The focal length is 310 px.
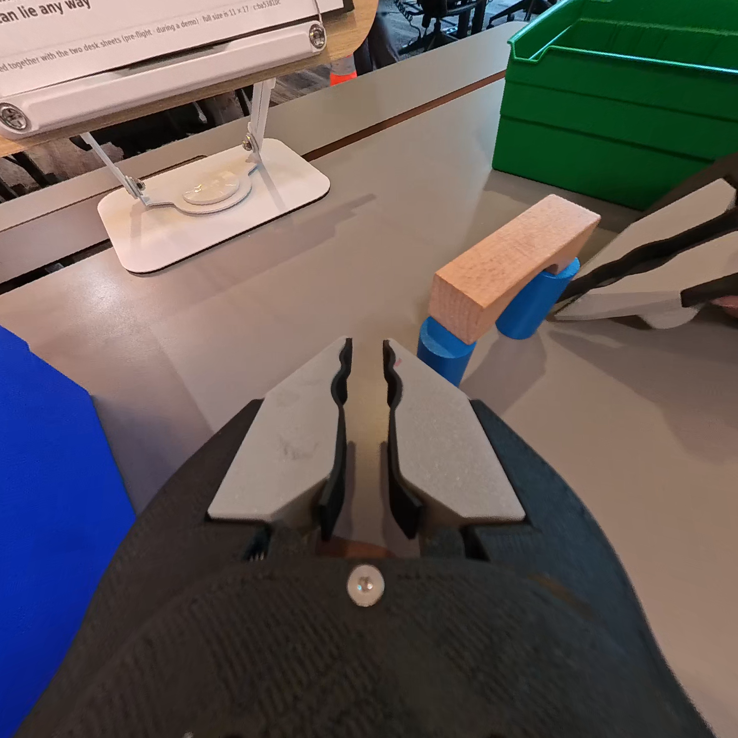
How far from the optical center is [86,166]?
195.2cm

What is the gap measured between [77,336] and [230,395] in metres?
0.15

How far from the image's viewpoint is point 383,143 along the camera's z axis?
1.276ft

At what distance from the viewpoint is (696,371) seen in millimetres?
207

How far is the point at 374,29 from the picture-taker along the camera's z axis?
168.5cm

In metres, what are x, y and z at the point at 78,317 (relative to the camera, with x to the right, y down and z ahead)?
(-0.248, -0.044, 0.264)

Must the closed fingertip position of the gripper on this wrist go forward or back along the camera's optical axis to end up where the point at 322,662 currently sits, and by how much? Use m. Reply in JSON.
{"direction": "back", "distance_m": 0.111}

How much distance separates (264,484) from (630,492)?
0.20m

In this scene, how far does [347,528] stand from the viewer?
0.560ft

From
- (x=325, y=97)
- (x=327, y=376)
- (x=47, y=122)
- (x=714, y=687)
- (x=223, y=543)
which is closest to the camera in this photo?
(x=223, y=543)

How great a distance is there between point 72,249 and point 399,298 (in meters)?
0.34

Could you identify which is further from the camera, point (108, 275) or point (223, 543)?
point (108, 275)

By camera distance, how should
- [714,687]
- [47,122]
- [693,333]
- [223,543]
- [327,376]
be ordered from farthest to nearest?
[693,333]
[47,122]
[714,687]
[327,376]
[223,543]

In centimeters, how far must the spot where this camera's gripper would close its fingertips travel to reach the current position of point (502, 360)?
11.7

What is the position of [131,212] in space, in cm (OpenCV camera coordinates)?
(-25.6, -16.8, 33.3)

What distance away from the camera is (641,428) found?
189 mm

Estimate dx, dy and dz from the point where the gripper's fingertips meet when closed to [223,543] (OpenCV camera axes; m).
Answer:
(-0.027, 0.048, -0.094)

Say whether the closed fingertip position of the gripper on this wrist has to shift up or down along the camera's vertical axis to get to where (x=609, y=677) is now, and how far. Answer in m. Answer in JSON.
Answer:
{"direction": "down", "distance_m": 0.055}

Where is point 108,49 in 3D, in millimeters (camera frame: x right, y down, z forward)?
(-150, -185, 179)

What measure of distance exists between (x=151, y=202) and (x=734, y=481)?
524 millimetres

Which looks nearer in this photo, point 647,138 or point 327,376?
point 327,376

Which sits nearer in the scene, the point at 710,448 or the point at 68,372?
the point at 710,448

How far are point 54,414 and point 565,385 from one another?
0.30m

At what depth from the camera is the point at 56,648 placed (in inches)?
3.54

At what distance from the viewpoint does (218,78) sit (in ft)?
0.66

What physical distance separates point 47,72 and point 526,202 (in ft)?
1.20

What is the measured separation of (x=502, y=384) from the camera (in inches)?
8.28
